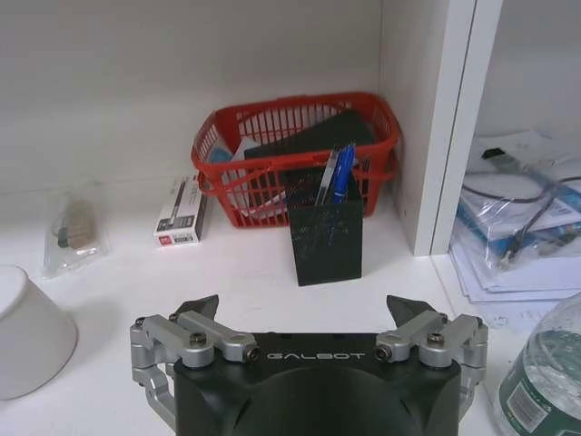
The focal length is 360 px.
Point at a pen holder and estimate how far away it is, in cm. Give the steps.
Pixel: (325, 232)
Endpoints: (290, 229), (362, 220)
Apparent size = √((362 − 290)² + (229 − 220)²) = 73 px
Real size ≈ 7.1 cm
Distance from the camera = focal length × real size / apparent size = 360 × 7.1 / 73 = 35.0 cm
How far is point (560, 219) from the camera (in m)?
0.39
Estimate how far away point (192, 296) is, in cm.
40.3
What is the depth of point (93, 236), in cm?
50.9
